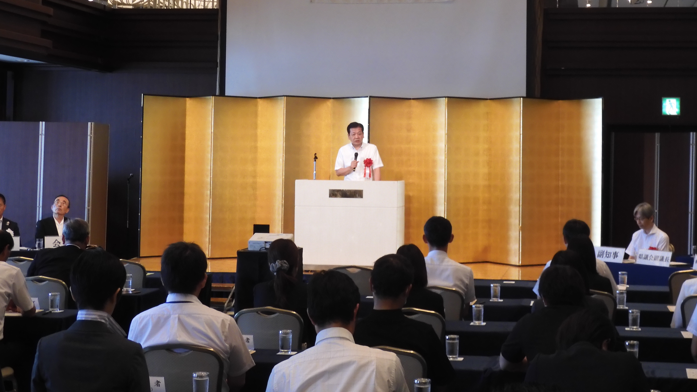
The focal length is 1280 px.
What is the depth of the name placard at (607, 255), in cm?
1305.4
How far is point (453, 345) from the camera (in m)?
6.444
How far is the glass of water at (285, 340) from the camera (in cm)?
650.8
